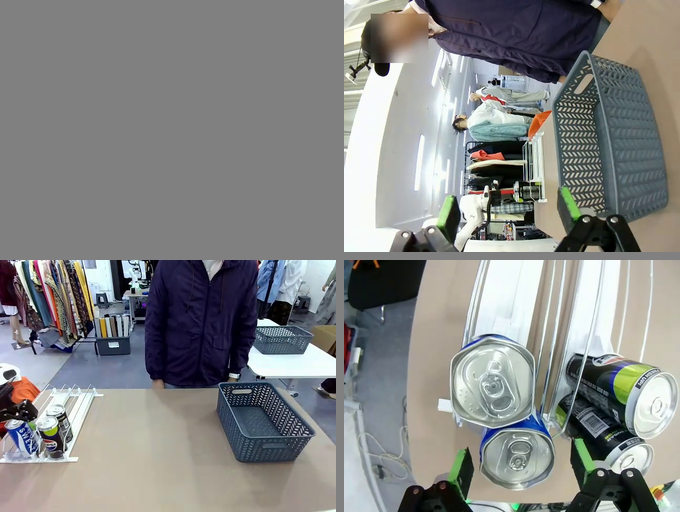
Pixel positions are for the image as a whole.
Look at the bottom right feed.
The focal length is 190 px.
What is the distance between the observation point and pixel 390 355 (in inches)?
41.02

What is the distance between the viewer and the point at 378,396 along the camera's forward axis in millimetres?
1096

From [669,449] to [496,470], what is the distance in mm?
452

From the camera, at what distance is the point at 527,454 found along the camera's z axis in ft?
0.414

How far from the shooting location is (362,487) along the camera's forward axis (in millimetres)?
1083

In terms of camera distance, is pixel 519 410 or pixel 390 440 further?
pixel 390 440

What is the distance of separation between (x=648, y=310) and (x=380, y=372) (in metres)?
1.383

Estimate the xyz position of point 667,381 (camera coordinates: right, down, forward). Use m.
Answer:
(0.121, -0.006, 0.113)

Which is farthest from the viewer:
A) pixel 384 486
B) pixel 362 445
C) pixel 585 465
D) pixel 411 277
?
pixel 384 486

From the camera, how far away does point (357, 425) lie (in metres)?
1.097

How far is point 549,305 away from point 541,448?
180 mm

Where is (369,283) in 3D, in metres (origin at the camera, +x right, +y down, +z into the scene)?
(-0.611, -0.448, 0.554)

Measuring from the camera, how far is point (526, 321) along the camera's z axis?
0.739 ft

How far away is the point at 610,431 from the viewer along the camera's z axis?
14.8 cm

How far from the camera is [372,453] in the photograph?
119.3 cm

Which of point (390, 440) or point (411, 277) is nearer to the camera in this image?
point (411, 277)

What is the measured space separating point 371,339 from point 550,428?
1.292m

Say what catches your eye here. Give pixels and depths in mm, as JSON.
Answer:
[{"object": "blue can", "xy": [517, 457], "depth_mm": 126}, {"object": "dispenser", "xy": [506, 296], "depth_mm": 215}]
